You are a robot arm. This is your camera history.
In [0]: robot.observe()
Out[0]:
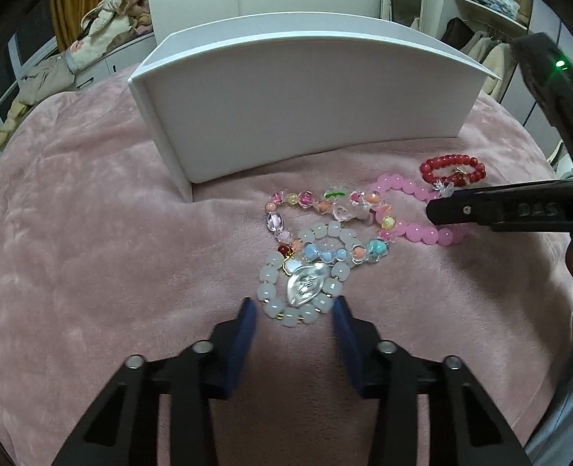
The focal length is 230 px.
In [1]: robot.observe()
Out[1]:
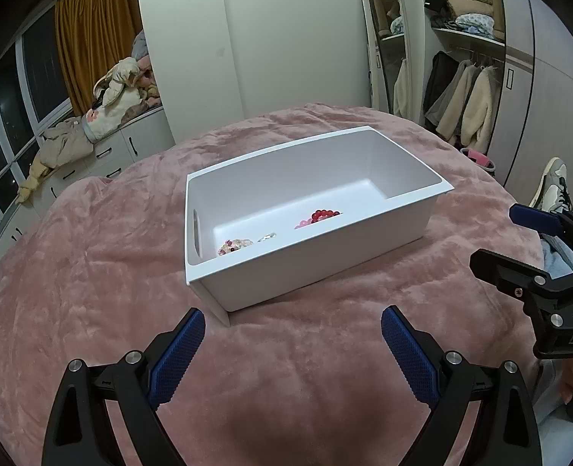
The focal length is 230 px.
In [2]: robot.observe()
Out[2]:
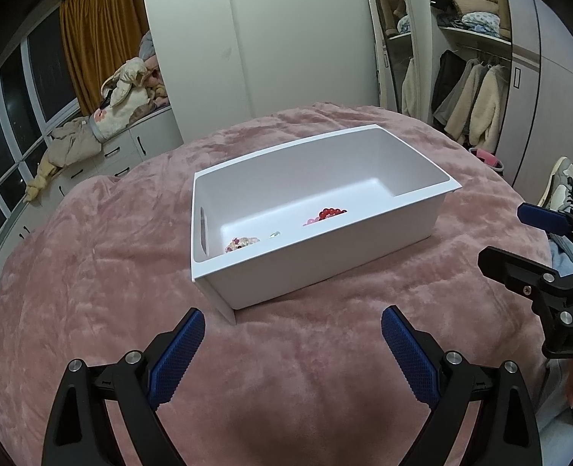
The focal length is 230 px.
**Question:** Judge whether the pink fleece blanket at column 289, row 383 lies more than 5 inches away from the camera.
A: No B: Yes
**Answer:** B: Yes

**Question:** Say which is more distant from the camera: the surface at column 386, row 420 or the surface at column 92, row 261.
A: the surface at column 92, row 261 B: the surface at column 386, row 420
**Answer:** A: the surface at column 92, row 261

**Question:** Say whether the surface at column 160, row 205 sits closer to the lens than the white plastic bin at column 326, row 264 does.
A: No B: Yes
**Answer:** A: No

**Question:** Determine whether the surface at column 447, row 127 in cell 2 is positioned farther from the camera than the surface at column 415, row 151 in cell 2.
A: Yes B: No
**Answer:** A: Yes

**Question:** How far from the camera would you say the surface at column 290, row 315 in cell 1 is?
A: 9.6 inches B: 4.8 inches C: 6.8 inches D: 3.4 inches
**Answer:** A: 9.6 inches

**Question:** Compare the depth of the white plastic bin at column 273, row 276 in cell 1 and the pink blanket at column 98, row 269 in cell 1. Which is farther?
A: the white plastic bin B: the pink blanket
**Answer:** B: the pink blanket

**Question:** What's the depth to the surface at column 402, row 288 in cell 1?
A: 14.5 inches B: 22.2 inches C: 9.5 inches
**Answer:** C: 9.5 inches

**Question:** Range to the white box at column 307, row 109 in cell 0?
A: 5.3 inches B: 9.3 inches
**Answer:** A: 5.3 inches

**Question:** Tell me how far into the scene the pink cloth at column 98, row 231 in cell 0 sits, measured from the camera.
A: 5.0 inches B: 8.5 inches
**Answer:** A: 5.0 inches

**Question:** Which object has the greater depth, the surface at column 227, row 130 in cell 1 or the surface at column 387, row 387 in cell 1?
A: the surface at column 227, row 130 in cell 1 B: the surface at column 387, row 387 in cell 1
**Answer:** A: the surface at column 227, row 130 in cell 1

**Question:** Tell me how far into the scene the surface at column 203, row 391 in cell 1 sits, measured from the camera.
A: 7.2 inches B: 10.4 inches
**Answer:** A: 7.2 inches

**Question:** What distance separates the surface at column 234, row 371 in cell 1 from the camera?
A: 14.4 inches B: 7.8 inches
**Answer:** B: 7.8 inches

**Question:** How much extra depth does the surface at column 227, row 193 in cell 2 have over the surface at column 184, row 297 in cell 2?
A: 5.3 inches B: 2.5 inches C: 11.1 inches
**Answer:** B: 2.5 inches

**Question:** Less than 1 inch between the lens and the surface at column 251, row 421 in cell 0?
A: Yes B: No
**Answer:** B: No

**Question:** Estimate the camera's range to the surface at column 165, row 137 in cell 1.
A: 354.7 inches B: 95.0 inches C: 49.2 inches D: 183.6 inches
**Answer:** C: 49.2 inches

